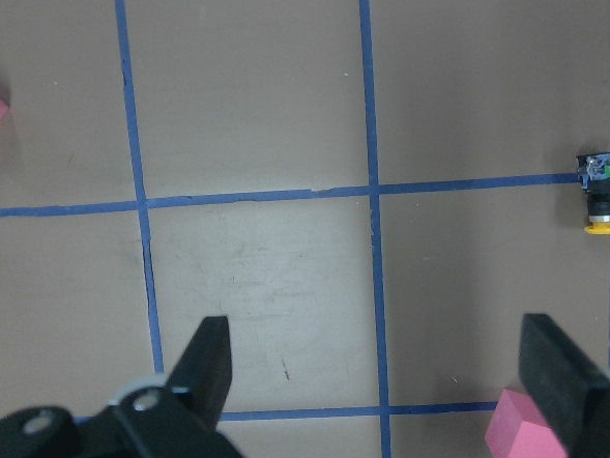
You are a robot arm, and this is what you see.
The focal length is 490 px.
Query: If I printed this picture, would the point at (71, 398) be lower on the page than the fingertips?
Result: yes
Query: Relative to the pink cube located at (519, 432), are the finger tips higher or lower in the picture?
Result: higher
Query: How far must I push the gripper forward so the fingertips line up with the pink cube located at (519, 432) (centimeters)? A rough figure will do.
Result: 25
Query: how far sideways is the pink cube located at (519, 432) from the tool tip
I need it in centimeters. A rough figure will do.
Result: 15 to the right
